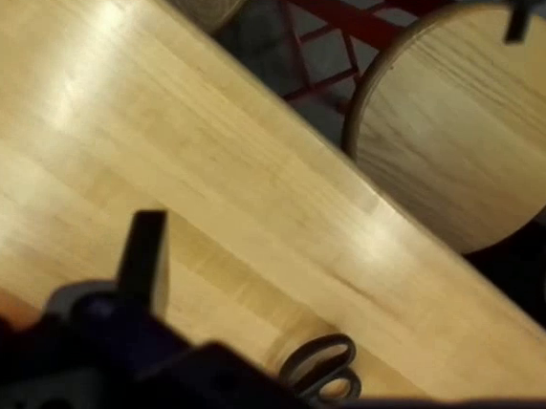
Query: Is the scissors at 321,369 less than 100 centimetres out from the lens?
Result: yes
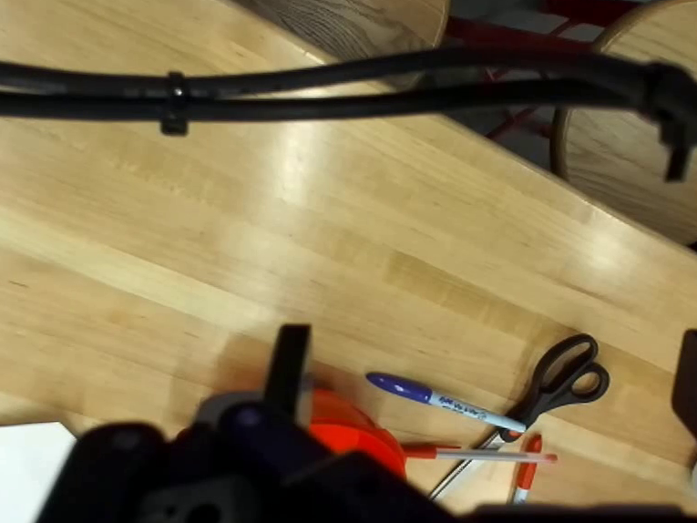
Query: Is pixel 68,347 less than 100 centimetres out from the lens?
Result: yes
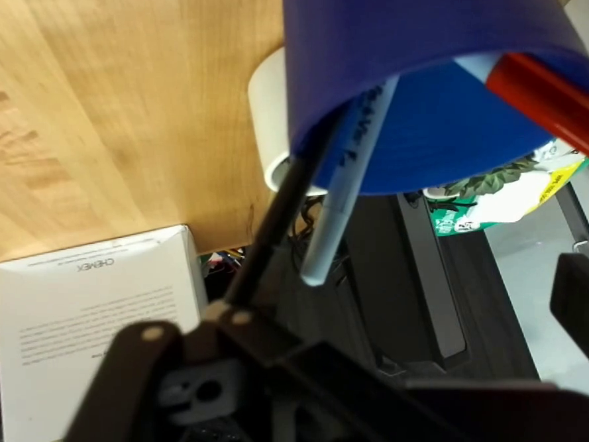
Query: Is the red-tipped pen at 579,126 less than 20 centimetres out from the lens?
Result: yes
